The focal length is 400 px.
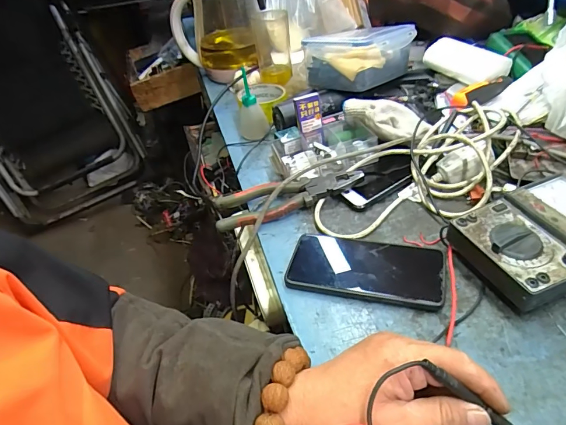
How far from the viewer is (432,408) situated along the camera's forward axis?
0.256 meters

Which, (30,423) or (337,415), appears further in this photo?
(337,415)

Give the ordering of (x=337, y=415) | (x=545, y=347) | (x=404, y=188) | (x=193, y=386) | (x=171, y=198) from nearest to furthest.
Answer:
(x=337, y=415) → (x=193, y=386) → (x=545, y=347) → (x=404, y=188) → (x=171, y=198)

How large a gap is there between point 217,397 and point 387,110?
0.436 meters

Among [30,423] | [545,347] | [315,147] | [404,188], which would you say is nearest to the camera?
[30,423]

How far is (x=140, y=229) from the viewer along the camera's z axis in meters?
1.819

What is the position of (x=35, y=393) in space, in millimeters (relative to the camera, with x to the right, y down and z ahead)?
(-115, 84, 191)

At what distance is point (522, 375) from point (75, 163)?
204.0 cm

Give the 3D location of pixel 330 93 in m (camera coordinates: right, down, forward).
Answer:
(0.080, -0.200, 0.665)

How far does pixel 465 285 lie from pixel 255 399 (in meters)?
0.248

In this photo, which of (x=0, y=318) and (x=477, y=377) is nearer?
(x=0, y=318)

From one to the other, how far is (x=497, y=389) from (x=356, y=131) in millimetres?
439

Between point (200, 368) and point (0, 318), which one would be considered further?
point (200, 368)

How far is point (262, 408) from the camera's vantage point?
0.268 meters

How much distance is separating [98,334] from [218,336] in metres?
0.092

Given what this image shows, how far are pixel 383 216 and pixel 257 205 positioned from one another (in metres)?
0.166

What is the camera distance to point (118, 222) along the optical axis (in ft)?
6.116

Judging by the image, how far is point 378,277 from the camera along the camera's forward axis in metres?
0.406

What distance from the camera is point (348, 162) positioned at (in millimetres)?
549

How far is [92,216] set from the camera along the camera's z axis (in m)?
1.915

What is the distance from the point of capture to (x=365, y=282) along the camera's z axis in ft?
1.325

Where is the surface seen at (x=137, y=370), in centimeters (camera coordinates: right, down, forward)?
(-11.3, 12.2, 31.3)

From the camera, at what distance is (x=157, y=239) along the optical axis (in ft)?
5.646
